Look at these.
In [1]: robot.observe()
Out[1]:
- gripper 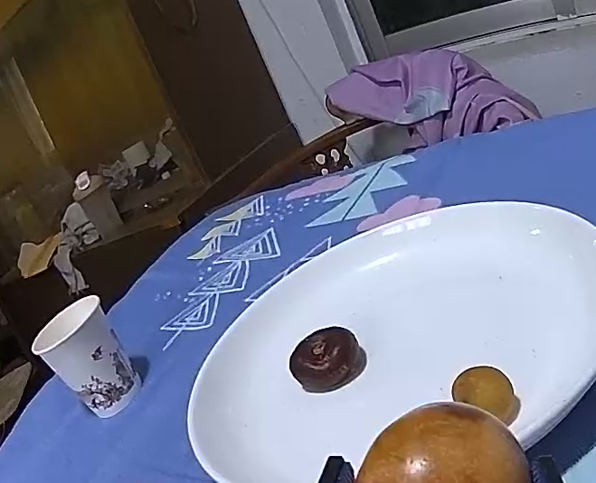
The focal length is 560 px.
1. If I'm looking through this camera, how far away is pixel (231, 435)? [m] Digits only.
0.30
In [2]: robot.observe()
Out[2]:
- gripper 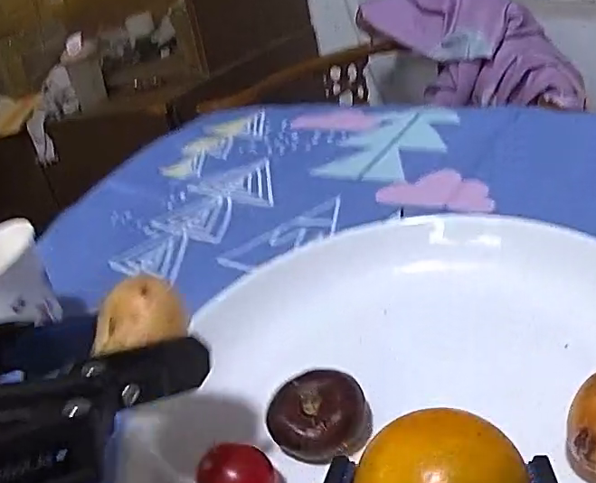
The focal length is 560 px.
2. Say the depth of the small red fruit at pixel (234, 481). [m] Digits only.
0.19
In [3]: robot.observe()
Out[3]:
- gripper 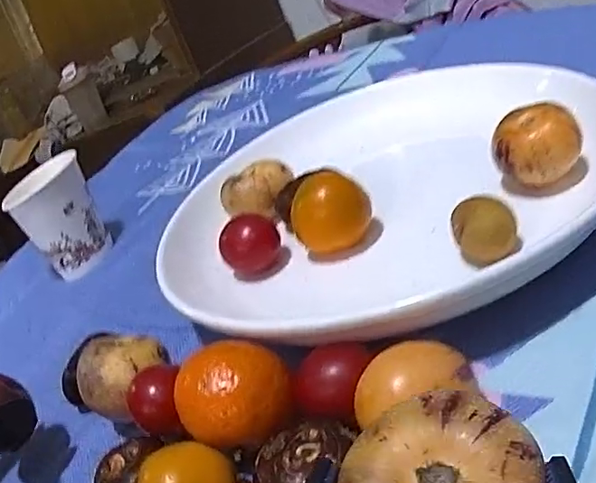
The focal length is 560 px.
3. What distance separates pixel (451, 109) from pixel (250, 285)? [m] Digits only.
0.18
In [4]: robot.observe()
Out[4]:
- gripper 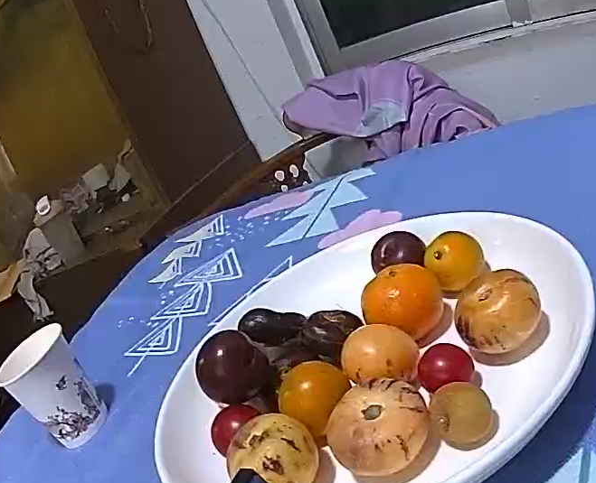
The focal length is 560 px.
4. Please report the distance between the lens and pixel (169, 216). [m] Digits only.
1.28
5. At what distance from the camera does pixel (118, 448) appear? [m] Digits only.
0.39
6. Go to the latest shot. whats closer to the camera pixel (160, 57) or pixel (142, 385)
pixel (142, 385)
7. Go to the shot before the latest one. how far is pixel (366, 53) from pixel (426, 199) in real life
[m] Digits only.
0.34
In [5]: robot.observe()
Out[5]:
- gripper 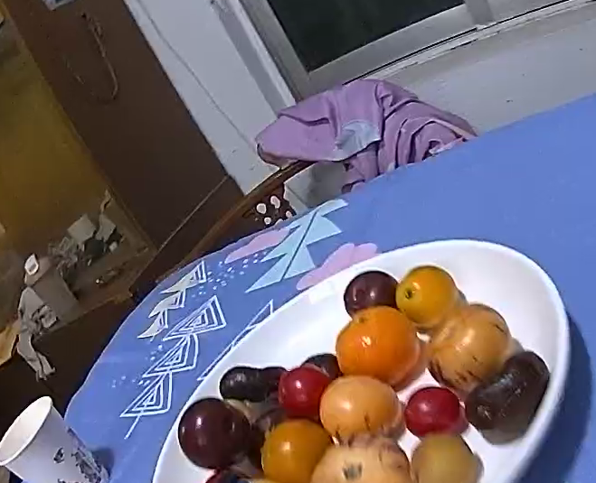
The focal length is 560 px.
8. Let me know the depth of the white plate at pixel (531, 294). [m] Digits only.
0.27
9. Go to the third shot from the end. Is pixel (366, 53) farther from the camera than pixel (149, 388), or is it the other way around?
pixel (366, 53)
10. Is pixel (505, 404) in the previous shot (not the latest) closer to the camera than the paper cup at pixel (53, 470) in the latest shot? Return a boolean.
true
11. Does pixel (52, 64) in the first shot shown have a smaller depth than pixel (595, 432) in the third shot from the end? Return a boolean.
false
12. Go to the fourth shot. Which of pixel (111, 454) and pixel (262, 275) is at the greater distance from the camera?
pixel (262, 275)
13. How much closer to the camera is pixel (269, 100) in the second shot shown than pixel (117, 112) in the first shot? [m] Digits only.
0.35
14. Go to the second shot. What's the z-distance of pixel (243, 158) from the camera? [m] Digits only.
0.53
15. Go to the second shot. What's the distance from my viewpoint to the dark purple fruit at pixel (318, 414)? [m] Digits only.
0.22
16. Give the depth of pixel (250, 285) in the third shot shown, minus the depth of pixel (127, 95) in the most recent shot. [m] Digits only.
-1.09
